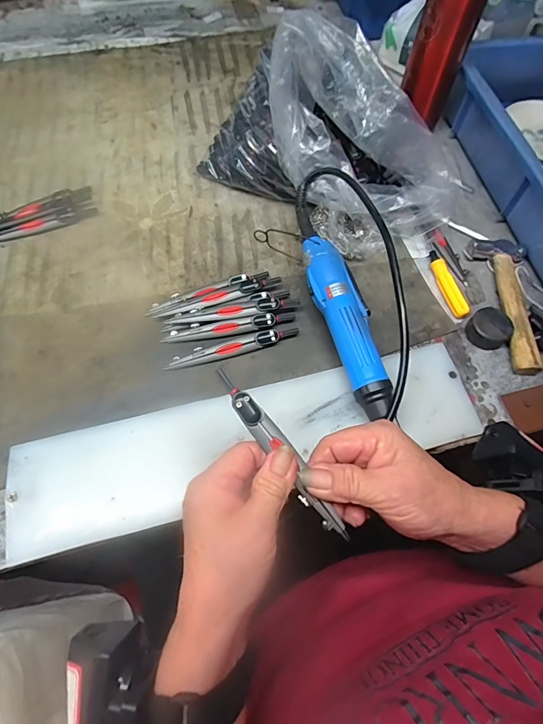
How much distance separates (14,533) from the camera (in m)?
0.307

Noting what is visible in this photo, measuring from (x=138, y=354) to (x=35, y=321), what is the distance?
11.3 cm

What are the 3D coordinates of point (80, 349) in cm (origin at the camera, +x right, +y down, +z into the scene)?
(-18.5, -1.2, 38.6)

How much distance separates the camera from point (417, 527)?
9.08 inches

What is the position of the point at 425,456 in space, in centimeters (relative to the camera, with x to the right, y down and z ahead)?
(9.5, 5.9, 24.6)

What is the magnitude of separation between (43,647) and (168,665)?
120 millimetres

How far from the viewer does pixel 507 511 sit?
0.246m

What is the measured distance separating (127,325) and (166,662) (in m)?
0.284

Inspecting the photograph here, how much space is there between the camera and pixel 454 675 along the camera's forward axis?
20.4cm

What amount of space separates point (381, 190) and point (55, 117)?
433 mm

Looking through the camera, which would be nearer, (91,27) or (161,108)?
(161,108)

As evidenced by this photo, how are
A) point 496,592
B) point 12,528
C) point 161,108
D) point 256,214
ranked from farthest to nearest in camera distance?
point 161,108 → point 256,214 → point 12,528 → point 496,592

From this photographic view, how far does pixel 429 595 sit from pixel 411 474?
10.2 centimetres

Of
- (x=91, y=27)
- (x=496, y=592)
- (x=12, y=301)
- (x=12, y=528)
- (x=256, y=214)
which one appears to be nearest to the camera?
(x=496, y=592)

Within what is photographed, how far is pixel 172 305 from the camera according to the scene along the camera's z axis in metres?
0.397

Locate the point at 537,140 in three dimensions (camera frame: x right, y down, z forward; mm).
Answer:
(358, -297, 534)

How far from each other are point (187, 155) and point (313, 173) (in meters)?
0.186

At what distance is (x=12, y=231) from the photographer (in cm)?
43.7

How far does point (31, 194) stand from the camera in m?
0.469

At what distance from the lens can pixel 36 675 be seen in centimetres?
25.0

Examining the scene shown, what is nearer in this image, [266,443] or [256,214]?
[266,443]

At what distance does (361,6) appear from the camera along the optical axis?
580 millimetres

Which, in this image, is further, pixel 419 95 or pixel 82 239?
pixel 419 95
